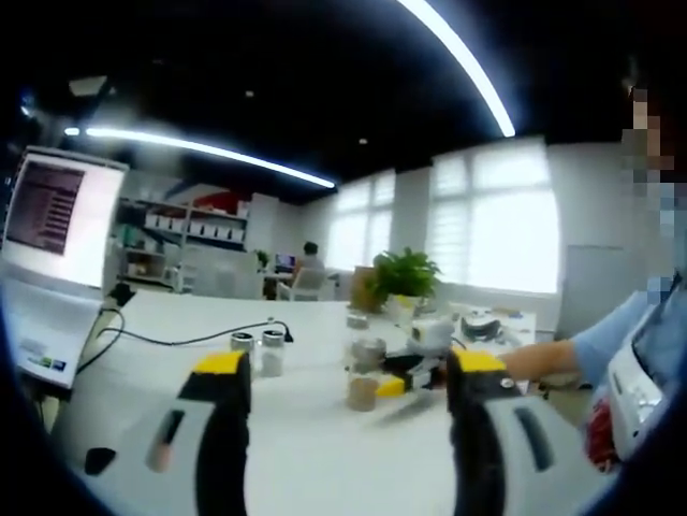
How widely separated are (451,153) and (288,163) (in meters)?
2.943

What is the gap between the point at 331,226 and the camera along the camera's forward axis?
4742 mm

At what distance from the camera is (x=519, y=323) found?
1.055 metres

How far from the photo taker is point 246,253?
1480 millimetres

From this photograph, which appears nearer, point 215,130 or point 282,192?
point 215,130

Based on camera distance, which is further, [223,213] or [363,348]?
[223,213]

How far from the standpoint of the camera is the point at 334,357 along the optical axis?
21.31 inches

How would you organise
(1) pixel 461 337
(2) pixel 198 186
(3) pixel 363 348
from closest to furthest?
(3) pixel 363 348, (1) pixel 461 337, (2) pixel 198 186

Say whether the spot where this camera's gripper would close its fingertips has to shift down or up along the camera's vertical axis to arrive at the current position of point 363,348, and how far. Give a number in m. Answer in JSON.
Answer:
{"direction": "down", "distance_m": 0.101}

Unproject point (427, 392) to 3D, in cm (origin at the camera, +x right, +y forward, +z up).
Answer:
(16.1, 37.5, -28.3)

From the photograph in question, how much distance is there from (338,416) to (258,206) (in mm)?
5535

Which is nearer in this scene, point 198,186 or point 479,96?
point 479,96

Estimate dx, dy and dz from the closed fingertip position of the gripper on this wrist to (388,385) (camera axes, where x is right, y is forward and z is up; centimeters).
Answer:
(6.1, 16.9, -14.6)

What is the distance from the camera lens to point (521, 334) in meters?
0.779

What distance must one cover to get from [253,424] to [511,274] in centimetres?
255.6

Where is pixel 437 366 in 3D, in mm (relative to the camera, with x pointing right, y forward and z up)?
(155, 337, -195)

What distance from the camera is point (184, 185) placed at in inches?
156.75

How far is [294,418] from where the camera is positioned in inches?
10.42

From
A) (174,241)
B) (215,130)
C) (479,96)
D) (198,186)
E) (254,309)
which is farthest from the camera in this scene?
(198,186)

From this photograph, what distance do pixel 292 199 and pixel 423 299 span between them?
5.317 meters

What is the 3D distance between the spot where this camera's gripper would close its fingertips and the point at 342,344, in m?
0.579

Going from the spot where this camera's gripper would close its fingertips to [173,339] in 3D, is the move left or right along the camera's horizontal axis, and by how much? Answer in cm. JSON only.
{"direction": "left", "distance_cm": 44.1}

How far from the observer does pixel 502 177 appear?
2.092 m

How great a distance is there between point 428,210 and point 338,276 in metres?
2.017

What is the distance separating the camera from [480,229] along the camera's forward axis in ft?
7.575

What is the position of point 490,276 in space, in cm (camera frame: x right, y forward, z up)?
(157.7, 215.0, -24.7)

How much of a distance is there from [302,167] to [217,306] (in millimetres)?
3815
